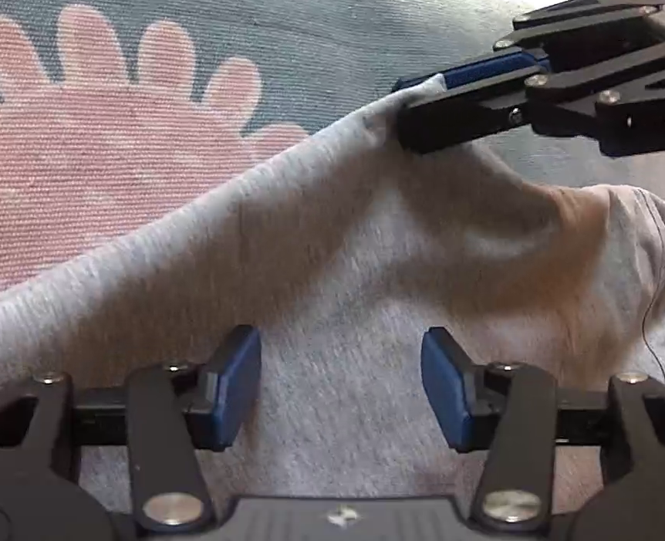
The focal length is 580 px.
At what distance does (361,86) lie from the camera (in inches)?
9.05

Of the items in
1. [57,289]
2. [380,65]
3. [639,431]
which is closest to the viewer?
[639,431]

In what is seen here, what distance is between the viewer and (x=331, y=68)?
21.9cm

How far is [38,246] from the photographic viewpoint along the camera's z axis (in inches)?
5.51

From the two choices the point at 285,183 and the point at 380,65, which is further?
the point at 380,65

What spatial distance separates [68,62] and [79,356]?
8.8cm

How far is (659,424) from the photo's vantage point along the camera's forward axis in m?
0.084

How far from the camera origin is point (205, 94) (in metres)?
0.181

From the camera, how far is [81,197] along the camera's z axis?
15.0 cm

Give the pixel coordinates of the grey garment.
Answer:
(349, 270)

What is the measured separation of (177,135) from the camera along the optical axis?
0.173 m

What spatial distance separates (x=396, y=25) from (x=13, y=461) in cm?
24.1

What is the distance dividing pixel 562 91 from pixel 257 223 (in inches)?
3.74

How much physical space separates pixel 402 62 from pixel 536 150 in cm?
10.8

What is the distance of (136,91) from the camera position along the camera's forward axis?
16.4cm

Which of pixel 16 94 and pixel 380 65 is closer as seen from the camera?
pixel 16 94

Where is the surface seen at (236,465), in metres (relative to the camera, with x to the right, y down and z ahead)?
(-0.028, 0.057, 0.159)

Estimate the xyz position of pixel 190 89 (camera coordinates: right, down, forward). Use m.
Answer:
(-0.047, -0.058, 0.178)
